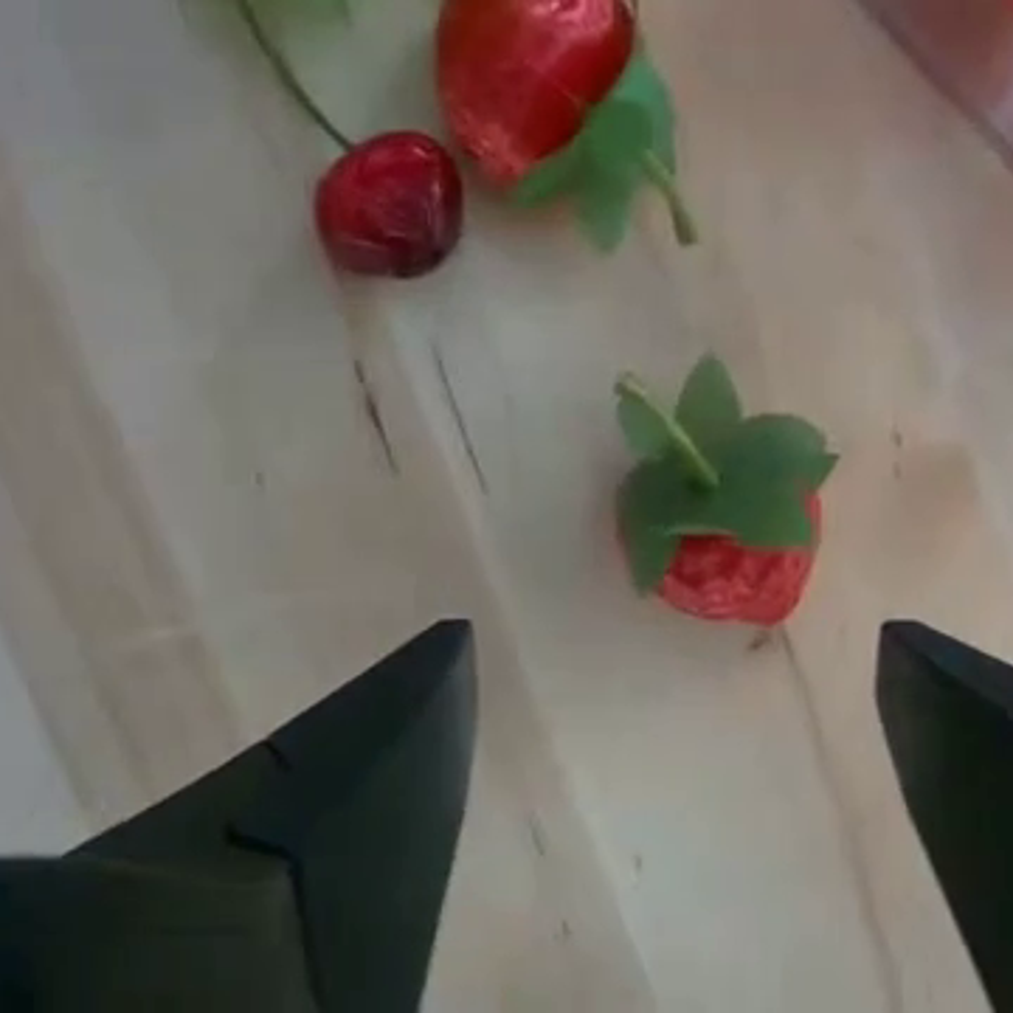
Query: Would it be false to say the small strawberry near (724, 536) is to the left of the cherry near (389, 206) from the camera's view?
(A) no
(B) yes
Result: (B)
Query: To swap the places of the small strawberry near (724, 536) and the cherry near (389, 206), which way in the image must the small strawberry near (724, 536) move, right or left?
(A) right
(B) left
Result: (B)
